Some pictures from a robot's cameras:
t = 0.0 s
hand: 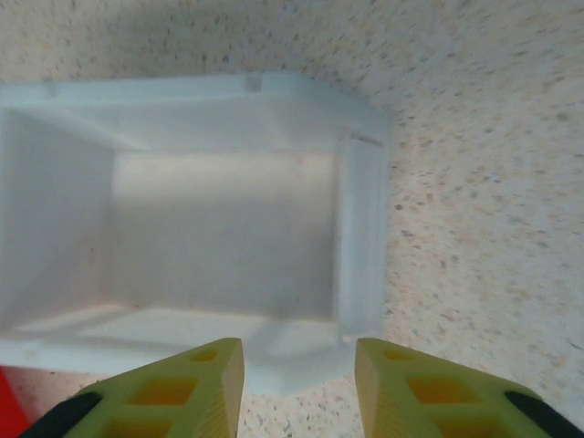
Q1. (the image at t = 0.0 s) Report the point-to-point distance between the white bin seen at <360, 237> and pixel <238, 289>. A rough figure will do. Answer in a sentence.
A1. The distance from the white bin seen at <360, 237> to pixel <238, 289> is 9cm.

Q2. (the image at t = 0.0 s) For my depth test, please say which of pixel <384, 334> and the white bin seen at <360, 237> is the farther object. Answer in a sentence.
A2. Out of pixel <384, 334> and the white bin seen at <360, 237>, the one further from the camera is pixel <384, 334>.

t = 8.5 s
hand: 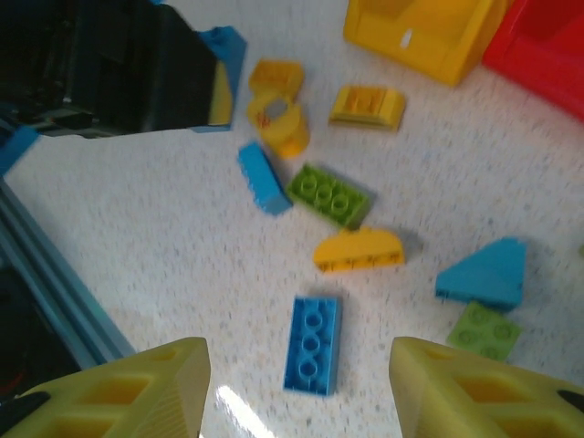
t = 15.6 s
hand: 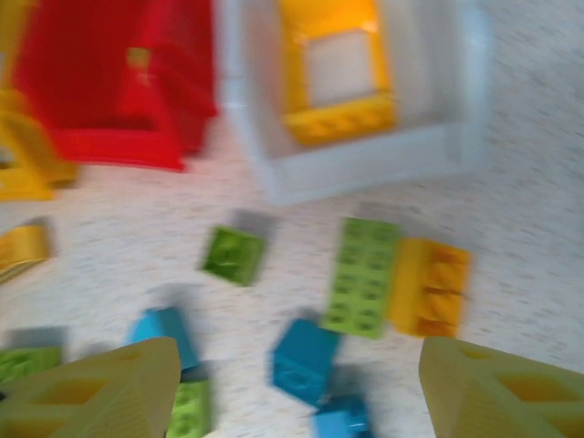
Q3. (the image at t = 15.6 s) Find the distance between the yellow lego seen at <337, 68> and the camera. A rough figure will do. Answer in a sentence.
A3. The camera is separated from the yellow lego seen at <337, 68> by 25cm.

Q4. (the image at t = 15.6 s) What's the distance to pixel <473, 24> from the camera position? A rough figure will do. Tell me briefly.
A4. Pixel <473, 24> lies at roughly 15cm from the camera.

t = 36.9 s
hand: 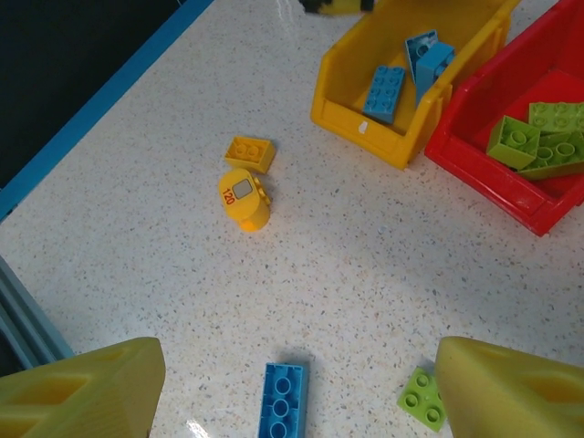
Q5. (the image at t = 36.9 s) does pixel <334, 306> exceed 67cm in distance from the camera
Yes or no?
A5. no

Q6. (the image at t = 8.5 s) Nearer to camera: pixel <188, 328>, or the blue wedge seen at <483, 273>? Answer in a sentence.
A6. Measured from the camera, the closer of pixel <188, 328> and the blue wedge seen at <483, 273> is the blue wedge seen at <483, 273>.

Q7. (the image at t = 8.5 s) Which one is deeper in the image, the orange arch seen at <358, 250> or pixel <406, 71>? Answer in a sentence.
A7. Of pixel <406, 71> and the orange arch seen at <358, 250>, the one with the larger depth is pixel <406, 71>.

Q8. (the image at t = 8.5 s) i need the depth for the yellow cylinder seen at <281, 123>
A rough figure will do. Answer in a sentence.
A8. The yellow cylinder seen at <281, 123> lies at roughly 31cm from the camera.

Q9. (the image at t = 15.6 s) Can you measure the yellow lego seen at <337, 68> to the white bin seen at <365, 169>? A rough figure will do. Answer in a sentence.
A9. A straight line from the yellow lego seen at <337, 68> to the white bin seen at <365, 169> would be 10cm long.

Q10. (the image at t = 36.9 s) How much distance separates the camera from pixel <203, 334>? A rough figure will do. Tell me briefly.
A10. Pixel <203, 334> is at a depth of 34cm.

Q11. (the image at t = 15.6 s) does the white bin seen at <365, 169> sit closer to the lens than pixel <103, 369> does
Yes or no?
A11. no

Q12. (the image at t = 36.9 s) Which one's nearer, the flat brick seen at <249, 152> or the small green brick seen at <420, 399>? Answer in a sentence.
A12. From the camera's viewpoint, the closer of the flat brick seen at <249, 152> and the small green brick seen at <420, 399> is the small green brick.

